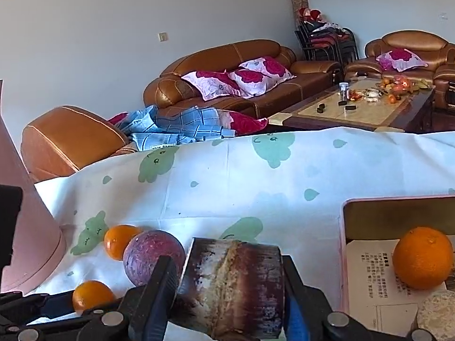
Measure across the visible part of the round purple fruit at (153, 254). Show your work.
Real size ~ 5.0 cm
Endpoints: (123, 265), (182, 245)
Size in the image = sqrt((182 - 123)**2 + (265 - 245)**2) = 62 px
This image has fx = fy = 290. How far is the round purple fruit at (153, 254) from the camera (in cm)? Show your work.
Depth = focal length * real size / size in the image = 290 * 5.0 / 62 = 23.4 cm
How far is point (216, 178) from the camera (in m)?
0.30
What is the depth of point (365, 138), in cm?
26.3
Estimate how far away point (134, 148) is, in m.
1.12
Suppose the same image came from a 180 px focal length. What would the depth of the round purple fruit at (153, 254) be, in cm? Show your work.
Depth = focal length * real size / size in the image = 180 * 5.0 / 62 = 14.5 cm
